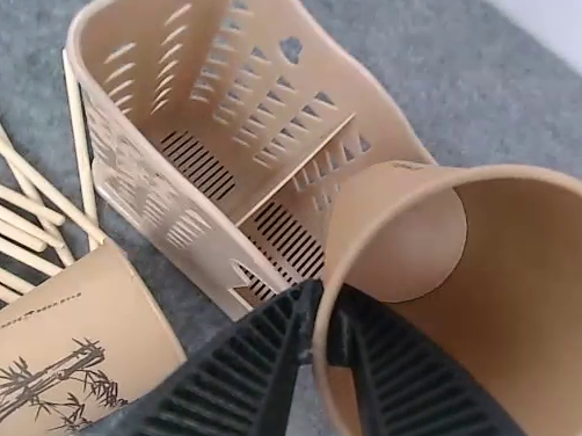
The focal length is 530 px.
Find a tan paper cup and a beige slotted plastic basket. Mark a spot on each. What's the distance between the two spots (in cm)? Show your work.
Tan paper cup: at (85, 344), depth ≈ 21.2 cm
Beige slotted plastic basket: at (232, 116), depth ≈ 29.5 cm
Gap across the image ≈ 11.3 cm
Depth gap = 29.5 - 21.2 = 8.3 cm
Distance = √(gap across the image² + depth gap²) = √(11.3² + 8.3²) = 14.0 cm
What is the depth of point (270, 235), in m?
0.322
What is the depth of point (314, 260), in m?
0.329
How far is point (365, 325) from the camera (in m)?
0.114
